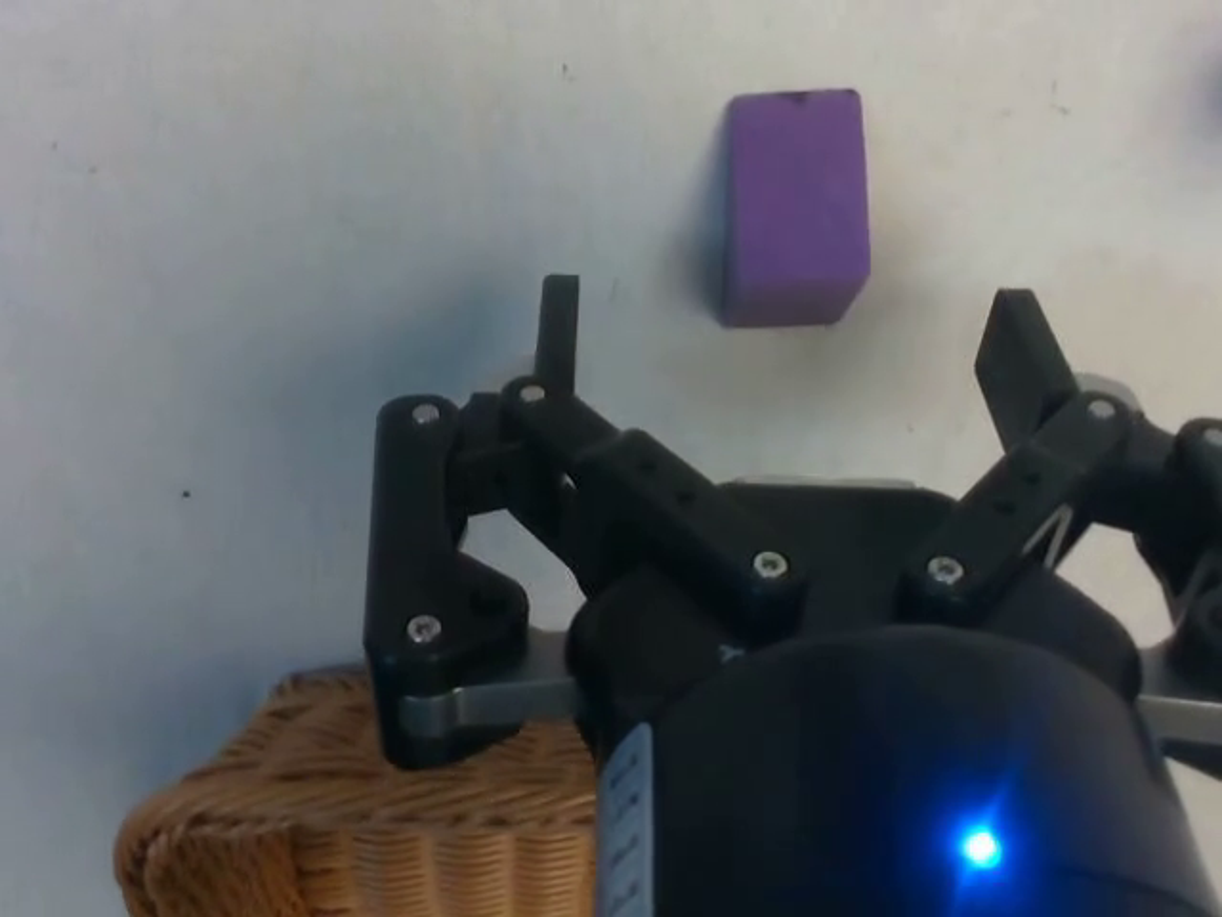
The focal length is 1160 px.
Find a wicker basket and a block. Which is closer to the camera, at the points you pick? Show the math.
Wicker basket: pixel (506, 854), depth ≈ 40.2 cm
Block: pixel (799, 201), depth ≈ 24.6 cm
Depths: 24.6 < 40.2
Closer: block
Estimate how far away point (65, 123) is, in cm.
25.6
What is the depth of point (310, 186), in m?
0.265
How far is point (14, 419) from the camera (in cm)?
30.3
